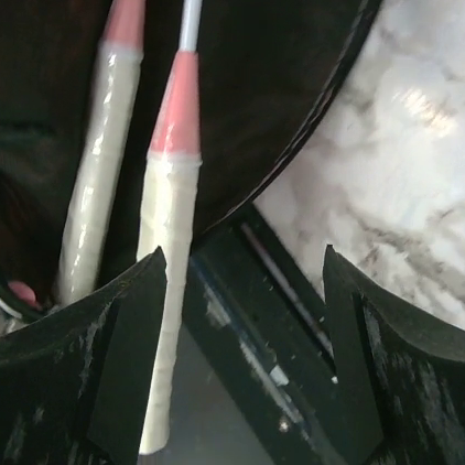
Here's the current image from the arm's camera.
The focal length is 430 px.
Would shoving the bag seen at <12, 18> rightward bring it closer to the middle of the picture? yes
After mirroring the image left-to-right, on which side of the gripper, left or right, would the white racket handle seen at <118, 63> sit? right
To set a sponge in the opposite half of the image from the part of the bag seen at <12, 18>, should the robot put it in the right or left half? right
